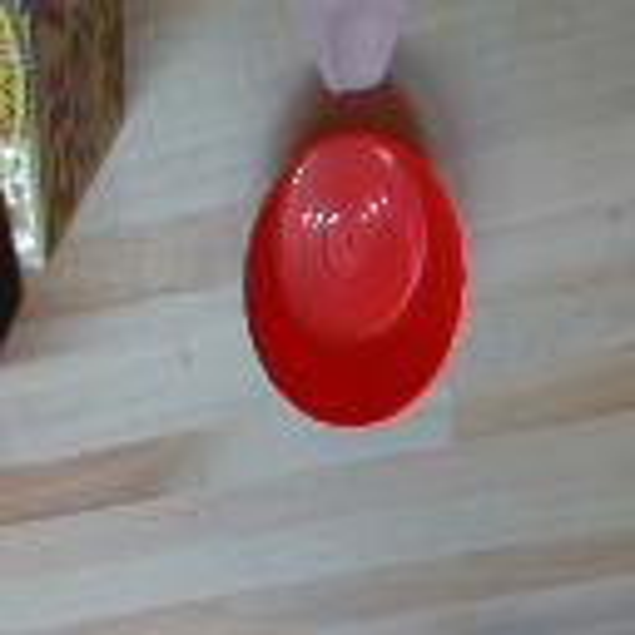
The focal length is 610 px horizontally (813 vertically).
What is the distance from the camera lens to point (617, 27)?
312 millimetres

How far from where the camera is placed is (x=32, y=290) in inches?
14.23

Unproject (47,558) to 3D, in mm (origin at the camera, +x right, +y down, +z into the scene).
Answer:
(-191, 128, 435)

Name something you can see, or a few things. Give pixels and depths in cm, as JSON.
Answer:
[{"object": "red bowl", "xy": [354, 275], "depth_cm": 35.7}, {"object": "yellow box", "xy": [57, 111], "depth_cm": 22.6}]

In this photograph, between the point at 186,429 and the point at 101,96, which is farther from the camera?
the point at 186,429

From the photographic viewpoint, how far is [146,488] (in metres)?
0.41

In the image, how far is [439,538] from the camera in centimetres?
43.3

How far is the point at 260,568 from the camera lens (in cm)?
44.1

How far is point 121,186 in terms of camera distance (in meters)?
0.34

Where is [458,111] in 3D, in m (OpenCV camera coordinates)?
(0.074, -0.081, 0.325)

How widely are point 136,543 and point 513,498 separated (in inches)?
10.31

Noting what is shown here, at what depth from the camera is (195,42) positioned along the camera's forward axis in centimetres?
31.2

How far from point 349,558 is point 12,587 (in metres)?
0.24

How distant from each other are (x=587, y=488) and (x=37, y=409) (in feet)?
1.19

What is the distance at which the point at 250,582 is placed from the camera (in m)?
0.45

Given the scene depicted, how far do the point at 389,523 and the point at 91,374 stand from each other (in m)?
0.21

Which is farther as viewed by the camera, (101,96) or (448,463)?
(448,463)
